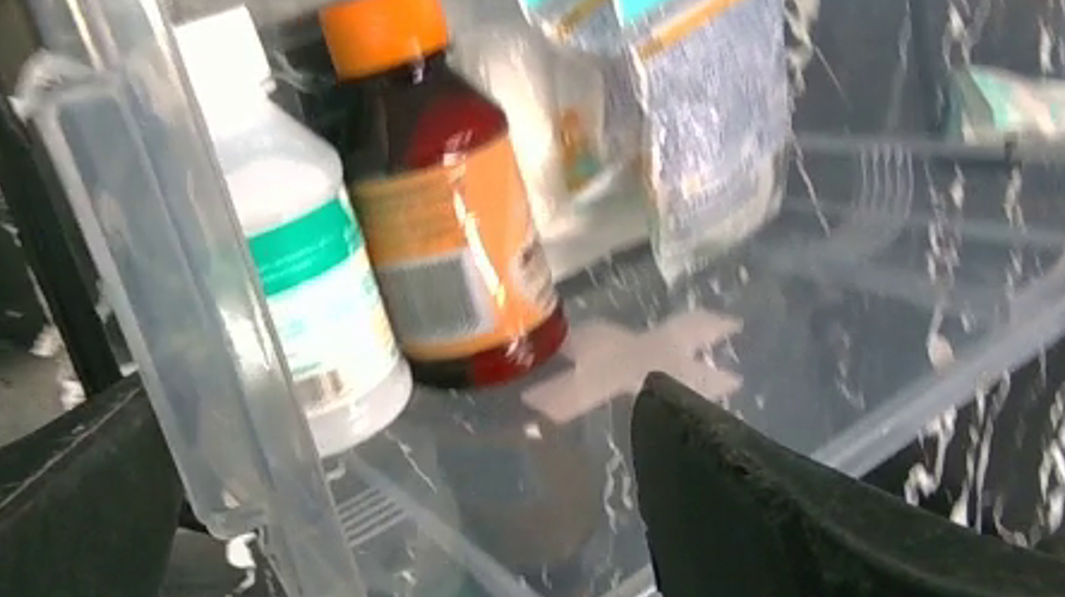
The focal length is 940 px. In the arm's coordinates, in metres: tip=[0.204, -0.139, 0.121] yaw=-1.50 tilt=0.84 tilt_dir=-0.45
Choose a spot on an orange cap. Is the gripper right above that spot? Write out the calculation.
Orange cap: at (380, 29)
Going straight down, the gripper lands at: (275, 310)
Error right in the image ≈ 0.030 m
Error up in the image ≈ 0.060 m
Image right, in the arm's axes = (cos(yaw), sin(yaw)) = (cos(-1.50), sin(-1.50)) = (0.071, -0.997)
Image up, in the arm's axes = (-sin(yaw), cos(yaw)) = (0.997, 0.071)
Move = error right × image right + error up × image up = 0.030 × (0.071, -0.997) + 0.060 × (0.997, 0.071) = (0.062, -0.026) m
Target = tip + move = (0.204, -0.139) + (0.062, -0.026) = (0.266, -0.165) m
Distance to move = √(0.062² + (-0.026)²) = 0.067 m
Lined up (within 0.02 m)? 0.067 ≥ 0.02, so no
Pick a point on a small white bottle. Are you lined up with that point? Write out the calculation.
Small white bottle: at (284, 178)
Going straight down, the gripper lands at: (275, 310)
Error right in the image ≈ 0.003 m
Error up in the image ≈ 0.028 m
Image right, in the arm's axes = (cos(yaw), sin(yaw)) = (cos(-1.50), sin(-1.50)) = (0.071, -0.997)
Image up, in the arm's axes = (-sin(yaw), cos(yaw)) = (0.997, 0.071)
Move = error right × image right + error up × image up = 0.003 × (0.071, -0.997) + 0.028 × (0.997, 0.071) = (0.028, -0.001) m
Target = tip + move = (0.204, -0.139) + (0.028, -0.001) = (0.232, -0.140) m
Distance to move = √(0.028² + (-0.001)²) = 0.028 m
Lined up (within 0.02 m)? 0.028 ≥ 0.02, so no
